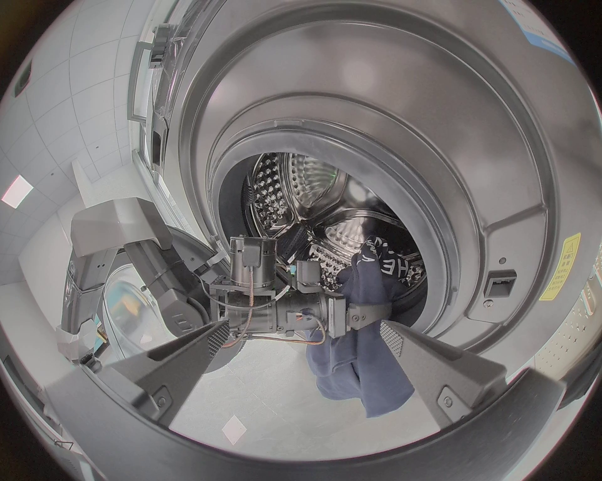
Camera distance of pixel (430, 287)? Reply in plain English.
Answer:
In this image, the depth of pixel (430, 287) is roughly 3.9 inches.
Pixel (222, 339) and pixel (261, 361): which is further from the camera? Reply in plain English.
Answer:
In terms of distance to the camera, between pixel (222, 339) and pixel (261, 361) the larger belongs to pixel (261, 361).
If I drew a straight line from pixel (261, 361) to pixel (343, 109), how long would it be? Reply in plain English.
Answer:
distance from pixel (261, 361) to pixel (343, 109) is roughly 31.8 inches
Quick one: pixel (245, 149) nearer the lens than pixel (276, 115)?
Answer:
no
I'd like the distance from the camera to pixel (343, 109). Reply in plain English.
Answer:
Measured from the camera, pixel (343, 109) is 2.8 inches away.
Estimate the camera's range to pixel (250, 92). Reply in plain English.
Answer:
Pixel (250, 92) has a depth from the camera of 3.5 inches.
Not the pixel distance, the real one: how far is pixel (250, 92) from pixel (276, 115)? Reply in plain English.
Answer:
The 3D distance between pixel (250, 92) and pixel (276, 115) comes to 1.2 inches.
